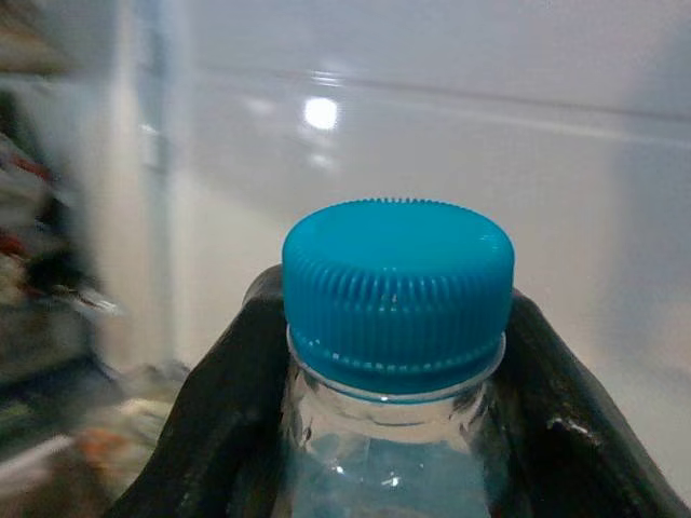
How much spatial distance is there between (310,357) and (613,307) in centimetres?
17.0

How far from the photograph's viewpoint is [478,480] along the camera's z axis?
6.5cm

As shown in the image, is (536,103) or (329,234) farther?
(536,103)

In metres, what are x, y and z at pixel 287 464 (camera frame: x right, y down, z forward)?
(-0.008, 0.032, 0.066)

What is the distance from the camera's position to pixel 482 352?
6.0 centimetres

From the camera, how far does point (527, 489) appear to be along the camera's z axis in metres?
0.062

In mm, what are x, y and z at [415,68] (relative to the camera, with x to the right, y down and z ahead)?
(35, -90, 216)

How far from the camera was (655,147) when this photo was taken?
16.2 cm

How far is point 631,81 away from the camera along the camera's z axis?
0.528 feet

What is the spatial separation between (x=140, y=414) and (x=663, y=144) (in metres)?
0.436

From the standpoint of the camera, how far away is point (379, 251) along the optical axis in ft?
0.199

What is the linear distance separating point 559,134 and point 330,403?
0.166m

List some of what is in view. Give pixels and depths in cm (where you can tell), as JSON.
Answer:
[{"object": "blue-capped bottle", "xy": [397, 314], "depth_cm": 5.4}, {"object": "clear water bottle", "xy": [395, 432]}, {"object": "ribbed blue cap", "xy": [397, 292], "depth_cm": 5.5}]

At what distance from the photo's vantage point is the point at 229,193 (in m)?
0.348

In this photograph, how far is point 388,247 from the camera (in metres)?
0.062

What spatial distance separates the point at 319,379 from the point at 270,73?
0.264 meters

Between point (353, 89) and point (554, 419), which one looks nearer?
point (554, 419)
